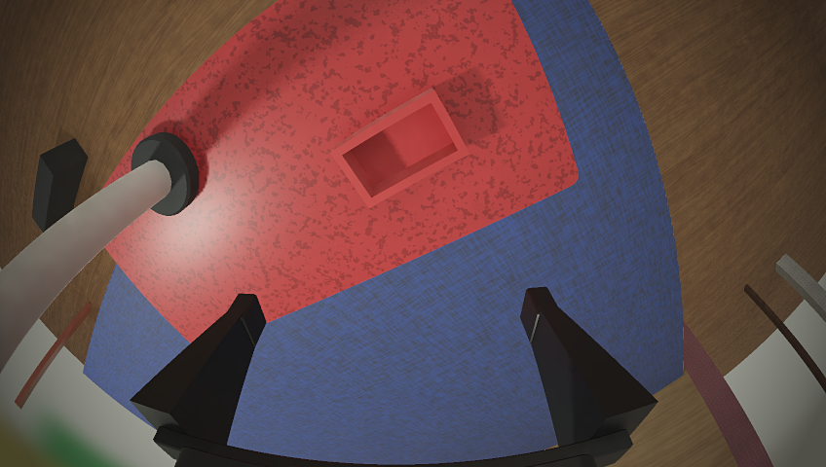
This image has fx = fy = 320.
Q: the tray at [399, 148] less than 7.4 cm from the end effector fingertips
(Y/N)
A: N.
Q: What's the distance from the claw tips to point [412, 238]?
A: The gap is 20 cm.
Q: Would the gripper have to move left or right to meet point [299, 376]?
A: For point [299, 376], it's left.
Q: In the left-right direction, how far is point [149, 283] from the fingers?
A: Maybe 37 cm to the left.
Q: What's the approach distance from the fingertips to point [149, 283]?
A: 19 cm along the approach axis.
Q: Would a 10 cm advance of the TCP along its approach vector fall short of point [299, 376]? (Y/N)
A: Y.
